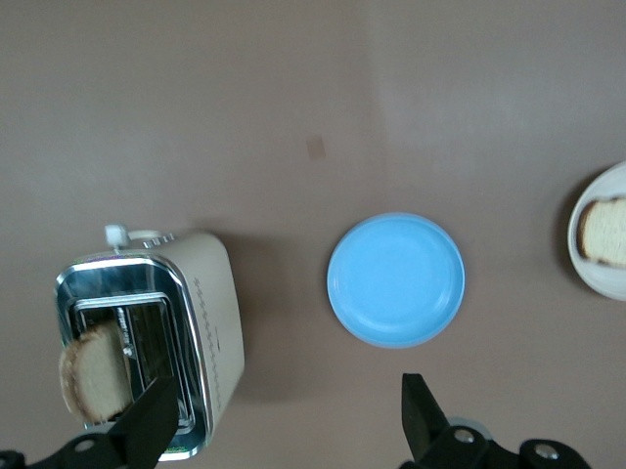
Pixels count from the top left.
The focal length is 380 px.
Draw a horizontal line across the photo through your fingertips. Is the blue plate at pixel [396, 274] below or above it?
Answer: The blue plate at pixel [396, 274] appears above the fingertips in the photo.
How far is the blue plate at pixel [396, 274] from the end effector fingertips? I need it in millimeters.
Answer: Around 424 millimeters to the blue plate at pixel [396, 274].
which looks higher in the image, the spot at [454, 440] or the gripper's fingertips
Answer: The gripper's fingertips are higher in the image.
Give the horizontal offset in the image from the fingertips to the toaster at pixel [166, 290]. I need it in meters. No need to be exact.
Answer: Best guess: 0.15 meters left.
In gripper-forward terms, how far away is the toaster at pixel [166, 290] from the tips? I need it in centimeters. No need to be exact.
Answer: 24 centimeters more.
